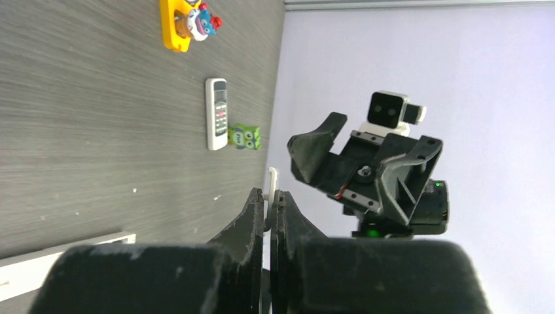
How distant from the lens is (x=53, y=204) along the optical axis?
283mm

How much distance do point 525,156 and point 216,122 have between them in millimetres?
775

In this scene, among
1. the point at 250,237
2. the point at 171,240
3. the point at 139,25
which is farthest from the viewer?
the point at 171,240

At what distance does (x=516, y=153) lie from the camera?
2.367 ft

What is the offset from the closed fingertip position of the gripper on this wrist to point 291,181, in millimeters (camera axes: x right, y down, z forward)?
(47, 56, 738)

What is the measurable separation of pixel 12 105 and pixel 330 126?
0.309m

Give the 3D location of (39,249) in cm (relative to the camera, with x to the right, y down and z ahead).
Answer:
(-23.5, 9.1, 27.6)

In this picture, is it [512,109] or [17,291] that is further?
[512,109]

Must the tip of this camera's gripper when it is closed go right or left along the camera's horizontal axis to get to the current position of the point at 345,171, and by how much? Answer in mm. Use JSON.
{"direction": "right", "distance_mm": 81}

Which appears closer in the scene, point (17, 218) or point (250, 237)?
point (250, 237)

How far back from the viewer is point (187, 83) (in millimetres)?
461

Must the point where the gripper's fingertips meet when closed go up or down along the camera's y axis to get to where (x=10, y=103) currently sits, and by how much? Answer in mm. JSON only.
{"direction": "up", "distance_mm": 65}

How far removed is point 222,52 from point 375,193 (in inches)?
16.11

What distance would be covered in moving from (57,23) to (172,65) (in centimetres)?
16.5

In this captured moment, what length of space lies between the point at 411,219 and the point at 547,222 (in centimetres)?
62.3

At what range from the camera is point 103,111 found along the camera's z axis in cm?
32.3

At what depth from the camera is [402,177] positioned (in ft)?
0.861

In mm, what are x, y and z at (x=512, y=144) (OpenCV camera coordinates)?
(609, -33, 723)

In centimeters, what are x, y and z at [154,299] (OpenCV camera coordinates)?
(-1.3, 1.5, 3.0)

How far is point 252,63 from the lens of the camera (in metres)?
0.692

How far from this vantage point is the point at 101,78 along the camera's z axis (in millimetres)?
316

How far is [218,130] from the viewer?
21.34 inches

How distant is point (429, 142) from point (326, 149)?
0.109 meters

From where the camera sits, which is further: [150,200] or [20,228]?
[150,200]

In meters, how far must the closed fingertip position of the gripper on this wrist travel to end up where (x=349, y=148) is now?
0.227

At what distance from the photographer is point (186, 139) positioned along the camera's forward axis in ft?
1.575

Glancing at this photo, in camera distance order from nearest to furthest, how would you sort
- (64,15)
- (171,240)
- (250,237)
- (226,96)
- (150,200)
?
(250,237)
(64,15)
(150,200)
(171,240)
(226,96)
